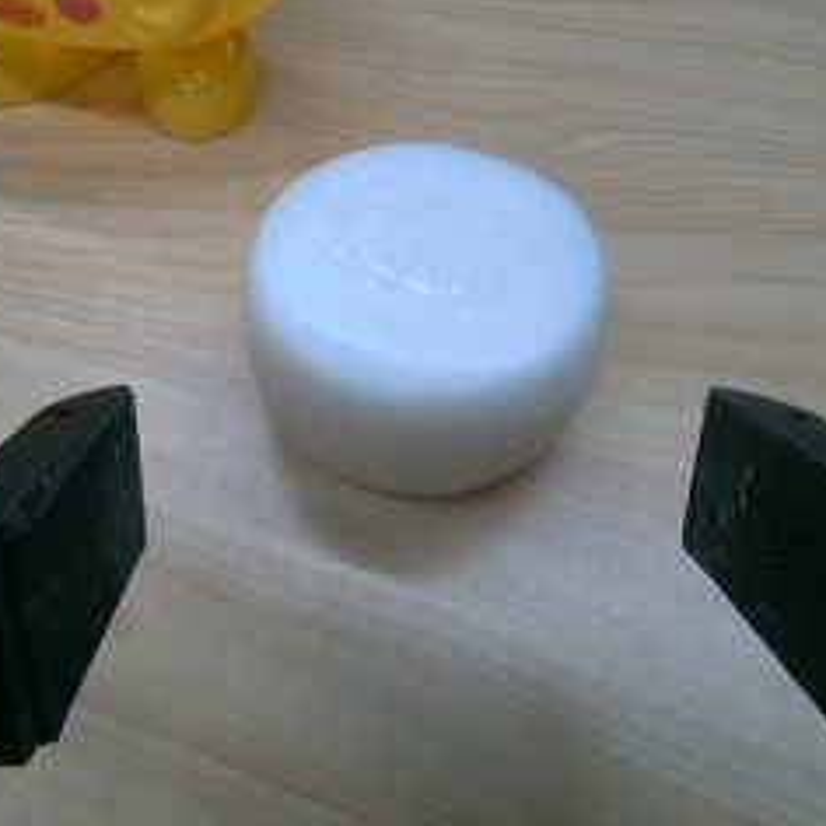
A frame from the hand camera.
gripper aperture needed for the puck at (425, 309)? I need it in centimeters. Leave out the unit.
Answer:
6.0
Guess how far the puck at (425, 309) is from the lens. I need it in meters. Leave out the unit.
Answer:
0.124
